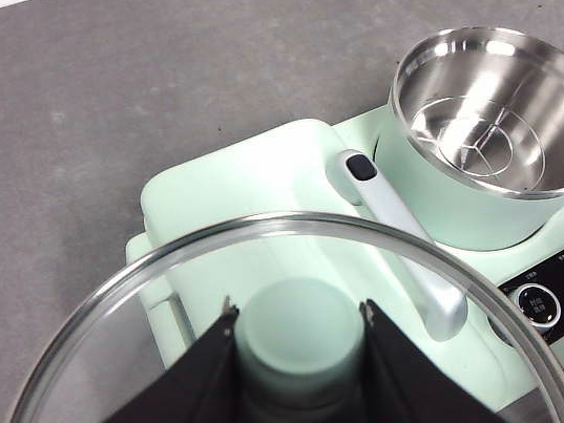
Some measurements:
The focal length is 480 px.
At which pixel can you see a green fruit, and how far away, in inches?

There isn't a green fruit in this view.

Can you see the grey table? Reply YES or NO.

YES

